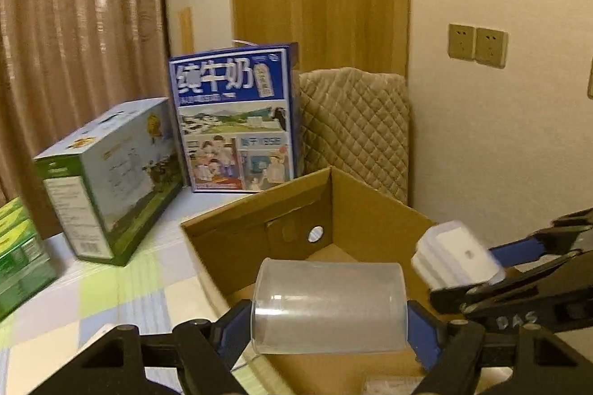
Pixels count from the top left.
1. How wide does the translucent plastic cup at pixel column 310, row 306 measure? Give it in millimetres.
42 millimetres.
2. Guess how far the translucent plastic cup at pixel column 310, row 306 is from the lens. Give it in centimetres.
14.0 centimetres.
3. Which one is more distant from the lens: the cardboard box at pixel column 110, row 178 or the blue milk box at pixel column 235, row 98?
The blue milk box.
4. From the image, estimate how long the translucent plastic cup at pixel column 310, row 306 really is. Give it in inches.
2.6 inches.
